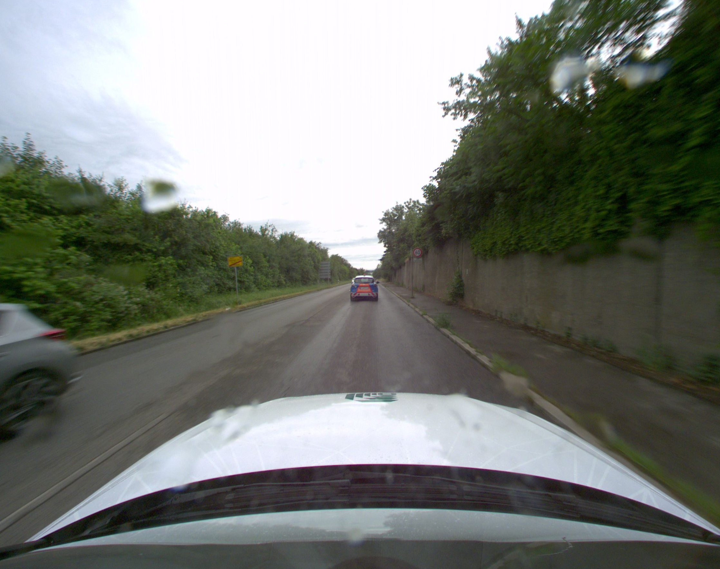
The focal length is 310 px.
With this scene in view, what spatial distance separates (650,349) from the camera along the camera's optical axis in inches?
176

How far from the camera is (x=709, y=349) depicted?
3744 millimetres

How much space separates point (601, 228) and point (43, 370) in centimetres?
805

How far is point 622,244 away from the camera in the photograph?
5156mm

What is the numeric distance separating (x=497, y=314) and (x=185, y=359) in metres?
8.91

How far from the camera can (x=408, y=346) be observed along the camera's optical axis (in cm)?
683

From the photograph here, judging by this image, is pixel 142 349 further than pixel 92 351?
Yes

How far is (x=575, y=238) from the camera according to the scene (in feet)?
19.5

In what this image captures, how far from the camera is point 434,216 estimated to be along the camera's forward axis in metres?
17.8

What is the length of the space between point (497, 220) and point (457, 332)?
4.19 meters

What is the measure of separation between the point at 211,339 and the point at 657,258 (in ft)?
30.2

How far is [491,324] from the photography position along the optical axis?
28.0 feet

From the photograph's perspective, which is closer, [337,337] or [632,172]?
[632,172]

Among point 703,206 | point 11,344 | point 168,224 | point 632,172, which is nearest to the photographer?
point 11,344

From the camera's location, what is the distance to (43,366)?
3.61 m

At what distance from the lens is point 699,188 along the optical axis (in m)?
3.61

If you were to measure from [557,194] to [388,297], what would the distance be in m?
15.3

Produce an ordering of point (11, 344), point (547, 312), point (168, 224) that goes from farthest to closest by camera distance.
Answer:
point (168, 224)
point (547, 312)
point (11, 344)

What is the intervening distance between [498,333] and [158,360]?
7371 millimetres

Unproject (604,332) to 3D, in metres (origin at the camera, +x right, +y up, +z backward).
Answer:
(4.36, -0.84, -5.51)

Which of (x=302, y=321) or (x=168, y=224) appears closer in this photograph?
(x=302, y=321)

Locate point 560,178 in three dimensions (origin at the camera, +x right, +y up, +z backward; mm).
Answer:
(4070, 2124, -6204)

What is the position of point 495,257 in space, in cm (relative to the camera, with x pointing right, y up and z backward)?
(462, 92, -1053)
